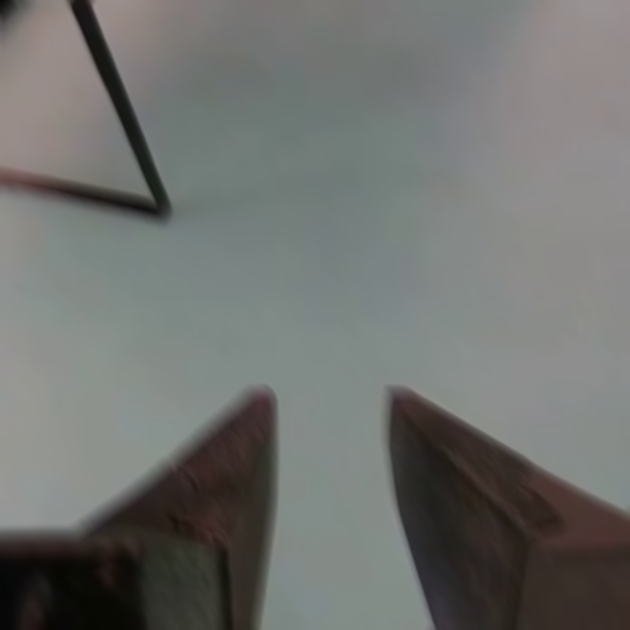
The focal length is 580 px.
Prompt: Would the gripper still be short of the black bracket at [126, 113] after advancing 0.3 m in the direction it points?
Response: Nope.

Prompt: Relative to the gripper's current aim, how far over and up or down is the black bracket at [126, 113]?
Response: Slide 0.082 m to the left and 0.052 m up.

